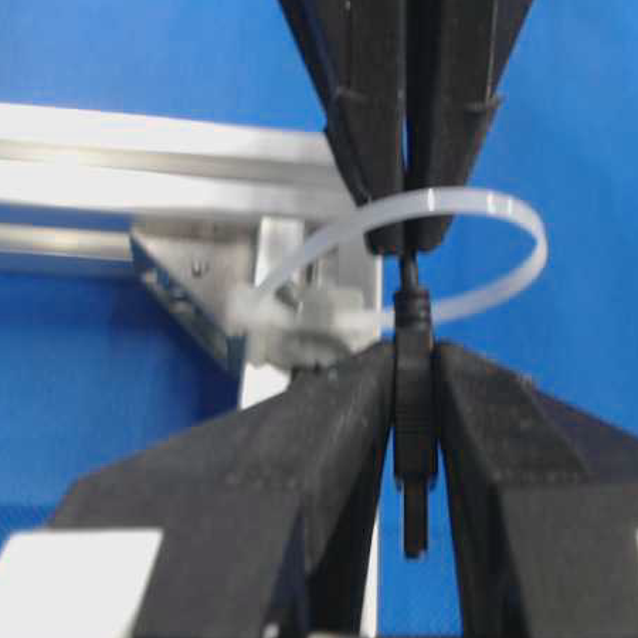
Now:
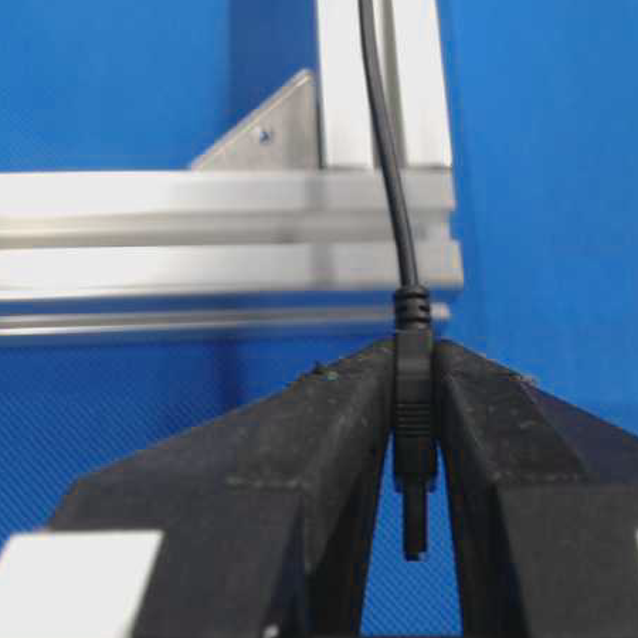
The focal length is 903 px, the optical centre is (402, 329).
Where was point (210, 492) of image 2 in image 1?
on the gripper
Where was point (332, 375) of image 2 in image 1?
on the gripper
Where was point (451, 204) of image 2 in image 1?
out of view
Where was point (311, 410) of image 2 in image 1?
on the gripper
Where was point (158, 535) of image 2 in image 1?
on the gripper
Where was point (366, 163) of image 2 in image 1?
out of view
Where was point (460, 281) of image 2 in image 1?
out of view
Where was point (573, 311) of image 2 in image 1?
out of view
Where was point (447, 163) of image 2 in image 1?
out of view
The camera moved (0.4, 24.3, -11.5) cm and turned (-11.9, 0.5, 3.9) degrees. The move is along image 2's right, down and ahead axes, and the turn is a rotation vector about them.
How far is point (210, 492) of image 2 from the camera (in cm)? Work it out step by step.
In image 1: it moves with the camera, so can't triangulate
Estimated depth: about 7.3 cm
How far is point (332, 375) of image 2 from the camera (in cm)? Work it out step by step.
In image 1: it moves with the camera, so can't triangulate
Estimated depth: about 12.6 cm
